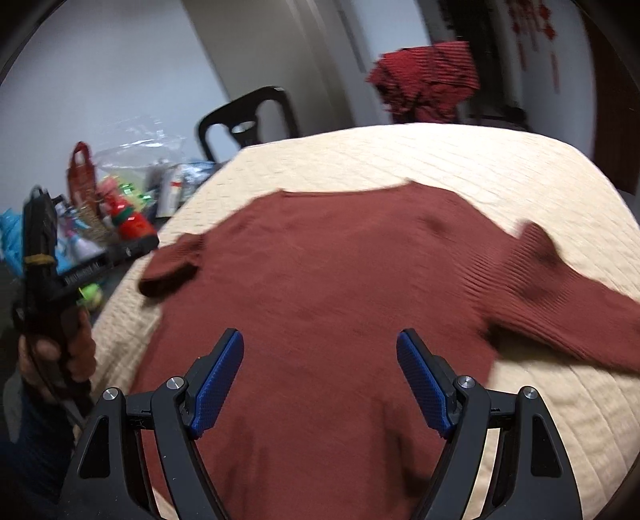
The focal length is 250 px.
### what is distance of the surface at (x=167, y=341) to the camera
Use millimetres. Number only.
223

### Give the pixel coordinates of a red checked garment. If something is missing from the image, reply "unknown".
(x=428, y=80)

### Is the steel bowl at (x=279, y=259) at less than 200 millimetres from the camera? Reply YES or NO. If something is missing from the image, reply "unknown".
unknown

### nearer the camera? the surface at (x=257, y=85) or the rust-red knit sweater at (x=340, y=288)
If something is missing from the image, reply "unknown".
rust-red knit sweater at (x=340, y=288)

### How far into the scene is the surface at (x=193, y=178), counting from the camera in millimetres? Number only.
558

